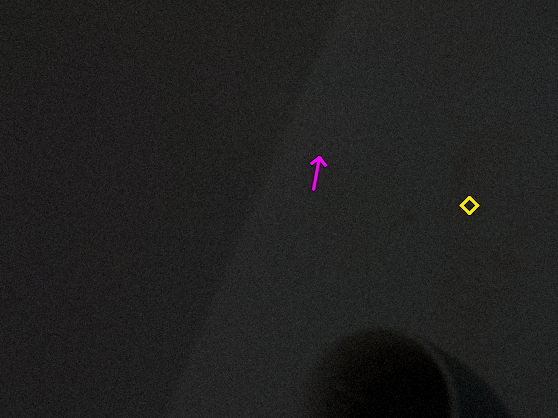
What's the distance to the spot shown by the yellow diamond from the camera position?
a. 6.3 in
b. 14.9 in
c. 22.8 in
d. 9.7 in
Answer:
b
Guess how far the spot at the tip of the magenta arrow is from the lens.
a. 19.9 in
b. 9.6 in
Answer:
a
